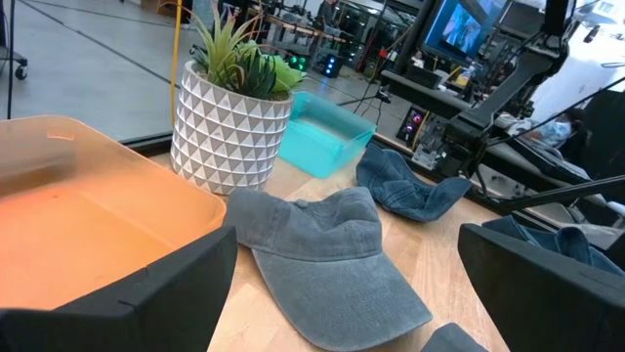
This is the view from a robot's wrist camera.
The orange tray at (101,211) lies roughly 27.1 cm from the fingertips.
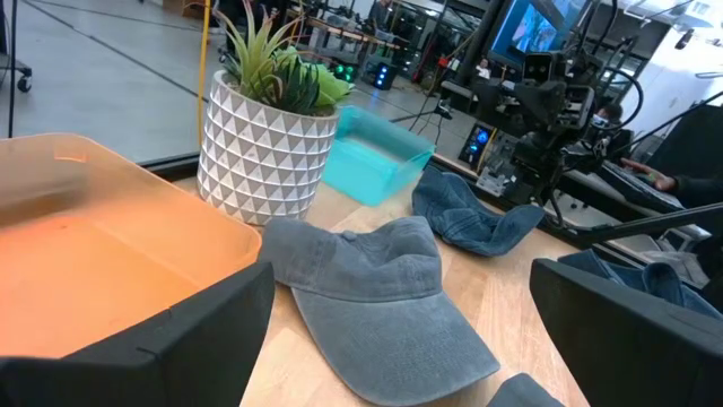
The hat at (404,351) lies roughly 17.3 cm from the fingertips.
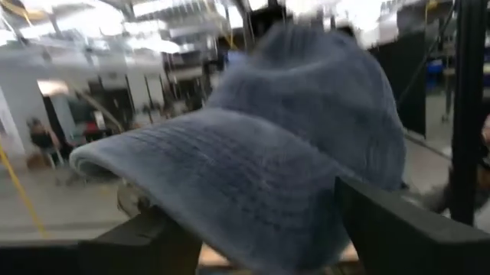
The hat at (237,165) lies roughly 2.3 cm from the fingertips.
